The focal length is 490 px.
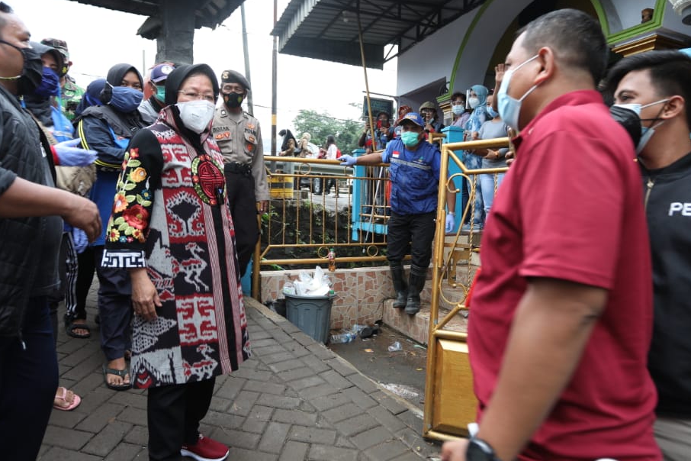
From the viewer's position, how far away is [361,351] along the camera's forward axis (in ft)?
17.8

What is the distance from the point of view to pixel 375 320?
612 centimetres

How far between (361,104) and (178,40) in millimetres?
23328

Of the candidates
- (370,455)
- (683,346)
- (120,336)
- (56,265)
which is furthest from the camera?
(120,336)

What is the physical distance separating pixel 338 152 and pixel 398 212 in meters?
8.63

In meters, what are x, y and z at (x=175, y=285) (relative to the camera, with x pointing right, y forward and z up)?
(-0.77, 2.30, -0.25)

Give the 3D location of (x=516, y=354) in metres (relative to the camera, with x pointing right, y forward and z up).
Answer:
(0.31, 0.86, -0.22)

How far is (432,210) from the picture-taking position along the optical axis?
5.15 meters

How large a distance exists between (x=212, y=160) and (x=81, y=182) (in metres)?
0.68

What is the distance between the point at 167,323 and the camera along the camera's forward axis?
2277mm

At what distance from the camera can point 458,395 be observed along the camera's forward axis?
2.90m

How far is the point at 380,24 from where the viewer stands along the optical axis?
10701 mm

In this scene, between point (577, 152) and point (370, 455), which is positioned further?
point (370, 455)

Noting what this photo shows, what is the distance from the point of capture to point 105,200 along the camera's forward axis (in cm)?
367

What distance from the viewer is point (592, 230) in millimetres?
815

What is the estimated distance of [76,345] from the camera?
3931 mm

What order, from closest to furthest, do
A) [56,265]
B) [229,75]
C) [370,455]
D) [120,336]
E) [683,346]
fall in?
1. [683,346]
2. [56,265]
3. [370,455]
4. [120,336]
5. [229,75]

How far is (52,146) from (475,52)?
27.9 feet

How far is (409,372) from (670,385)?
142 inches

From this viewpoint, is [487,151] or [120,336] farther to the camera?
[487,151]

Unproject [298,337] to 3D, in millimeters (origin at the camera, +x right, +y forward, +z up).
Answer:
(-412, 4485, -966)

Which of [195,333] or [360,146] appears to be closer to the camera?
[195,333]

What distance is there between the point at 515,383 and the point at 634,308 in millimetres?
320
